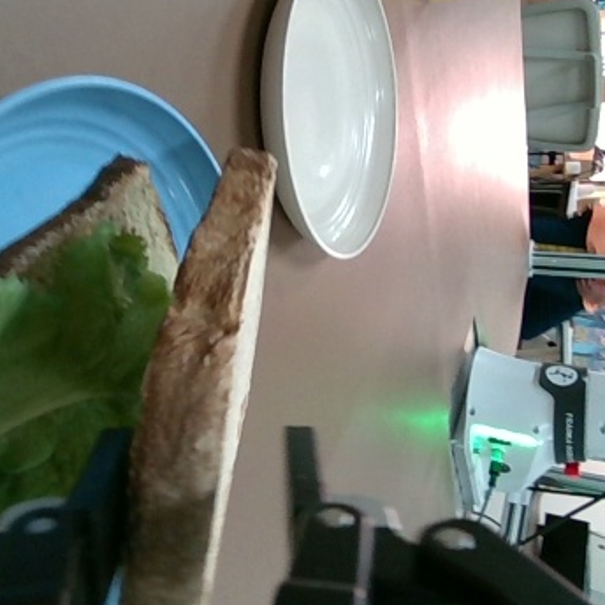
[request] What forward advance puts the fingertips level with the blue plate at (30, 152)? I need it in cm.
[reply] 7.9 centimeters
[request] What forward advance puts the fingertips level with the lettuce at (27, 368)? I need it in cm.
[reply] 3.5 centimeters
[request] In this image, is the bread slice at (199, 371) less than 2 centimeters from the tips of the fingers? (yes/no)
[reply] no
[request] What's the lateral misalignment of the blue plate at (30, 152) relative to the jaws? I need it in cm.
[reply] left by 6.7 centimeters
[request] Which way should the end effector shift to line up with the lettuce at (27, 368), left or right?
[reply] left
